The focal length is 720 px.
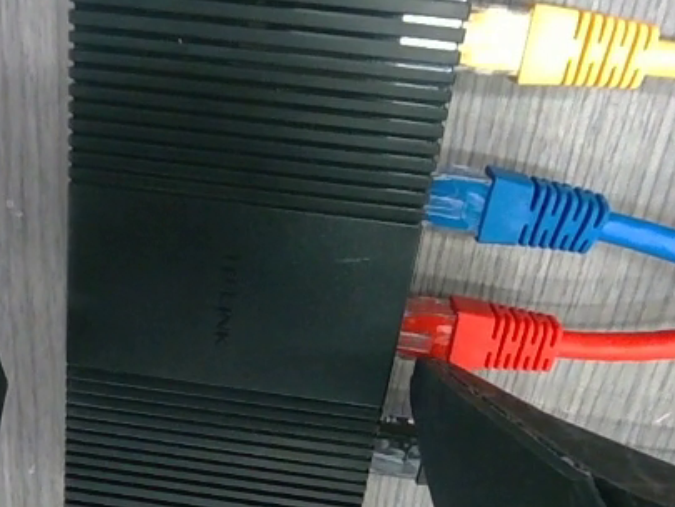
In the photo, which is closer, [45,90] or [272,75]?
[272,75]

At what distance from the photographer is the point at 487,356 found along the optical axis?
0.152m

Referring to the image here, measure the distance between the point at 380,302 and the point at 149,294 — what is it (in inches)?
1.72

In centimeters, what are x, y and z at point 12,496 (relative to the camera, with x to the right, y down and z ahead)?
(-8.8, 6.6, 18.2)

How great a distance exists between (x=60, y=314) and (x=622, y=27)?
128mm

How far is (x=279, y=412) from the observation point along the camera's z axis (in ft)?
0.473

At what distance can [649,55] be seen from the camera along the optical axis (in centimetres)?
13.3

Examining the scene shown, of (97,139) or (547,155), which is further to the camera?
(547,155)

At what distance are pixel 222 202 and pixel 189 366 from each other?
3.4 cm

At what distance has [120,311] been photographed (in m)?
0.135

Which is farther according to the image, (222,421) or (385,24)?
(222,421)

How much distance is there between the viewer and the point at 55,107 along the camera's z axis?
0.146 m

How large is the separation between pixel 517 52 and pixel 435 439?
0.070m

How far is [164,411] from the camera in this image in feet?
0.469

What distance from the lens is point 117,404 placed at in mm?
142

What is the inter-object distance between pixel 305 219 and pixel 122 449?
63mm

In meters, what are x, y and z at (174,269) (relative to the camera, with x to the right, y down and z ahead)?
(-0.031, 0.003, 0.132)

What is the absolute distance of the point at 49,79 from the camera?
0.473 feet

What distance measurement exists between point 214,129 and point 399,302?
0.046 metres

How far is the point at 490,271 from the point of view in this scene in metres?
0.165

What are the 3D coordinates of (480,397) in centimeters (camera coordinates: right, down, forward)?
(2.2, 2.3, 11.8)
